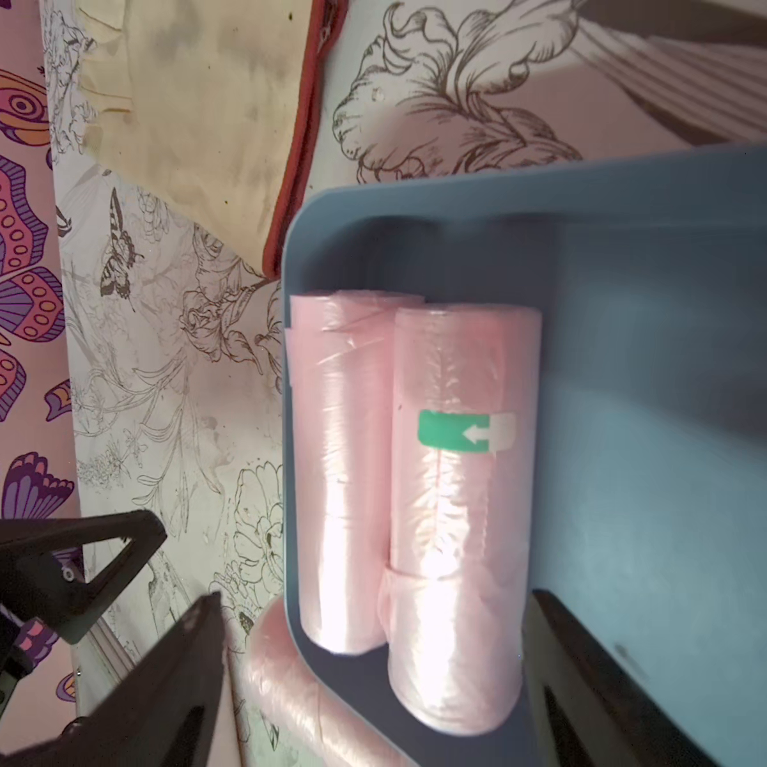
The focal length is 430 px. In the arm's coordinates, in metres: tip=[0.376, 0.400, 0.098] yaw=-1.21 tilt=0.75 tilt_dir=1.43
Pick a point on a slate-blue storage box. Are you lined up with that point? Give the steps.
Slate-blue storage box: at (766, 397)
Spot straight below the gripper: (463, 550)
Gap right in the image ≈ 0.063 m
Gap up in the image ≈ 0.043 m
Image right, in the arm's axes = (cos(yaw), sin(yaw)) = (cos(-1.21), sin(-1.21)) = (0.353, -0.936)
Image up, in the arm's axes = (-sin(yaw), cos(yaw)) = (0.936, 0.353)
Move = gap right × image right + gap up × image up = 0.063 × (0.353, -0.936) + 0.043 × (0.936, 0.353) = (0.062, -0.044) m
New position = tip + move = (0.376, 0.400) + (0.062, -0.044) = (0.438, 0.356) m
Distance to move = √(0.062² + (-0.044)²) = 0.076 m
Lined up (within 0.02 m)? 0.076 ≥ 0.02, so no
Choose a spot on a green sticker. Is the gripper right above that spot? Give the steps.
Green sticker: at (451, 431)
Spot straight below the gripper: (463, 550)
Gap right in the image ≈ -0.004 m
Gap up in the image ≈ 0.032 m
Image right, in the arm's axes = (cos(yaw), sin(yaw)) = (cos(-1.21), sin(-1.21)) = (0.353, -0.936)
Image up, in the arm's axes = (-sin(yaw), cos(yaw)) = (0.936, 0.353)
Move = gap right × image right + gap up × image up = -0.004 × (0.353, -0.936) + 0.032 × (0.936, 0.353) = (0.029, 0.015) m
New position = tip + move = (0.376, 0.400) + (0.029, 0.015) = (0.405, 0.415) m
Distance to move = √(0.029² + 0.015²) = 0.033 m
Lined up (within 0.02 m)? 0.033 ≥ 0.02, so no
